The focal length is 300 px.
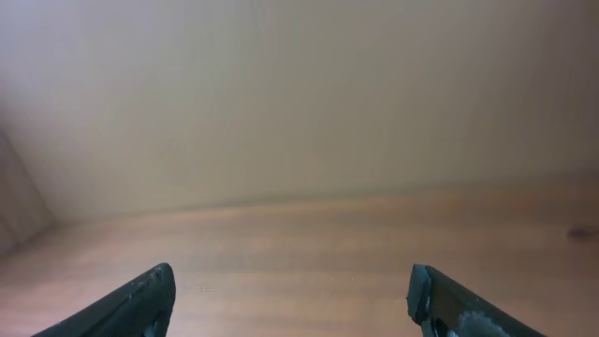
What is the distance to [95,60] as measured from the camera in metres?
0.704

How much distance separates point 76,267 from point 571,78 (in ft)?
3.417

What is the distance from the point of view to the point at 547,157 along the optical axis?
1.857 feet

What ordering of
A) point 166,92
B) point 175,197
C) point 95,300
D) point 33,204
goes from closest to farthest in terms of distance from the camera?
point 95,300 < point 166,92 < point 175,197 < point 33,204

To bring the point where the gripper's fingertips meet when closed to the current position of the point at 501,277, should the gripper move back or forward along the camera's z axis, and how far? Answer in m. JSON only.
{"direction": "forward", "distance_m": 0.300}

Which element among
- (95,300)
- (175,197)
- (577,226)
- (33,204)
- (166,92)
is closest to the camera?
(577,226)

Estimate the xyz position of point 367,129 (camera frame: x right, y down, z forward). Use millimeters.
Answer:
(146, -78, 627)

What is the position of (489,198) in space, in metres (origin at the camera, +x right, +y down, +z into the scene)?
(0.358, 0.058, 0.560)

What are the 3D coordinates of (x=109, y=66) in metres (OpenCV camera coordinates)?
(-0.435, -0.235, 0.702)

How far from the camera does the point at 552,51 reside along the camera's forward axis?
49.7cm

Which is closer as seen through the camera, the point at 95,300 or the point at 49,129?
the point at 95,300

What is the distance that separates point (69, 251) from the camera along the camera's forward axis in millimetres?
757

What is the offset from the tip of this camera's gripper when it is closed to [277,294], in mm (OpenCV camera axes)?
(-28, 157, 364)

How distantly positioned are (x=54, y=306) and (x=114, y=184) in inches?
14.58

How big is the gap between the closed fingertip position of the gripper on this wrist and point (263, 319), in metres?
0.374

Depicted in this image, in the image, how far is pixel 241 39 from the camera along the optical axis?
607 millimetres

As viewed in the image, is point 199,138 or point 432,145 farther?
point 199,138

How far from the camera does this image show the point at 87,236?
2.684 feet

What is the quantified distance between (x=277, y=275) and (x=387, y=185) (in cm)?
31.7

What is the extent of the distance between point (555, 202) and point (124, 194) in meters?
0.992

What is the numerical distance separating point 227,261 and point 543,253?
19.58 inches

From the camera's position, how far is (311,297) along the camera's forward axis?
44.0 cm

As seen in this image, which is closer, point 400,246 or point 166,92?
point 400,246

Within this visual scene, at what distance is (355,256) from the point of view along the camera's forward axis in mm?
500

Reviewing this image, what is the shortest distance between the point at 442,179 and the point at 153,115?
2.216 ft

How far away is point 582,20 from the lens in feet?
1.552

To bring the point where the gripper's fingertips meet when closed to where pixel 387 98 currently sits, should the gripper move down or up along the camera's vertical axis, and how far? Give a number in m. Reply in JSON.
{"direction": "up", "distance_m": 0.169}
